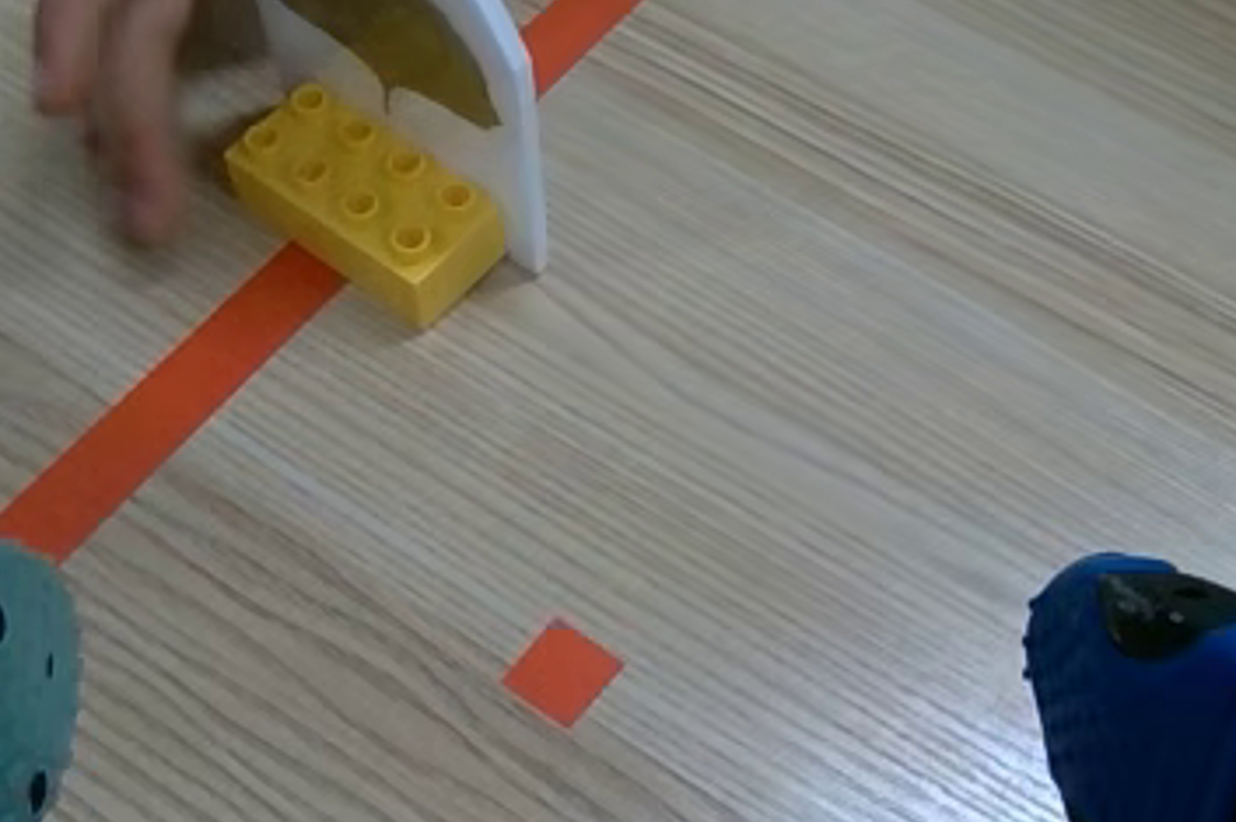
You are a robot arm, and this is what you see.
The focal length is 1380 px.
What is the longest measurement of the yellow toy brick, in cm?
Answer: ~6.8 centimeters
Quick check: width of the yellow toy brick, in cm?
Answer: ~3.5 centimeters
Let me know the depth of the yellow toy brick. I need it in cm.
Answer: ~33.1 centimeters
